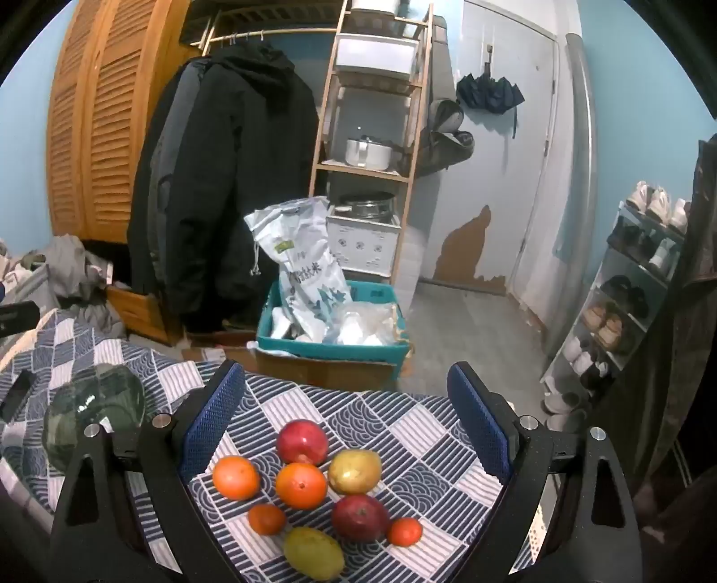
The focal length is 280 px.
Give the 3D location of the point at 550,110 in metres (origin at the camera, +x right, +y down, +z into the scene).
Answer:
(1.285, -1.129, 1.103)

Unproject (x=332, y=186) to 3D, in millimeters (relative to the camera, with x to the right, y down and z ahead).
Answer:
(-54, -399, 1012)

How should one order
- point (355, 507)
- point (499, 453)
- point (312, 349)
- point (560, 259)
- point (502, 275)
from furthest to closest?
point (502, 275) → point (560, 259) → point (312, 349) → point (355, 507) → point (499, 453)

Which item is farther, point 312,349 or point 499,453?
point 312,349

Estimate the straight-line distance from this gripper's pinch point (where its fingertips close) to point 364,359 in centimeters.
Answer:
50.6

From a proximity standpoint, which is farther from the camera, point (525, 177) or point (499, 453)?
point (525, 177)

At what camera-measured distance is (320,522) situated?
26.4cm

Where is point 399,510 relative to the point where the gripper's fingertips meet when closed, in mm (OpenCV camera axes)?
(72, 265, 157)

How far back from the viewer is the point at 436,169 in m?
0.818

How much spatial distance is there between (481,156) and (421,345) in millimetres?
1132

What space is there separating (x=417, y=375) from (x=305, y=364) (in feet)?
1.944

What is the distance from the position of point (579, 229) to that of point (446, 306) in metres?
0.884

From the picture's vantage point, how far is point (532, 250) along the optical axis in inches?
58.88

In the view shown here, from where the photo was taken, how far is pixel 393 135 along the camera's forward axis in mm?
938

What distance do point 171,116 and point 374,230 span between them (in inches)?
26.25

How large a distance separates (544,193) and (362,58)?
4.709ft

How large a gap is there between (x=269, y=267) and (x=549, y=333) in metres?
1.422

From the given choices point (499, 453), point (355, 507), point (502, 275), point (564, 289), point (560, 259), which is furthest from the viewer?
point (502, 275)

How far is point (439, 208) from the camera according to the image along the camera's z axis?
1.526 meters

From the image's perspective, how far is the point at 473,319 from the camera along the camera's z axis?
4.712 ft

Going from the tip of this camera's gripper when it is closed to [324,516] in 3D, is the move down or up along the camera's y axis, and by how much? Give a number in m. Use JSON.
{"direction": "down", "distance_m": 0.261}

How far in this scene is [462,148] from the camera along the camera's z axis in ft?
2.254

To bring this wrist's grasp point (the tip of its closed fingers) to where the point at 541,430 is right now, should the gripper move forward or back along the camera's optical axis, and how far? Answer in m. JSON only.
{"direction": "back", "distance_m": 0.066}

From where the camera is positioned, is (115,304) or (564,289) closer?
(115,304)

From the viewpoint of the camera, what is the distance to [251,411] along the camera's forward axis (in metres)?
0.397

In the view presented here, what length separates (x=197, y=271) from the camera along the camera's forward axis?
64.7 centimetres

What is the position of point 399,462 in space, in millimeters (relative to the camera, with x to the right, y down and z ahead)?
(80, 262, 359)
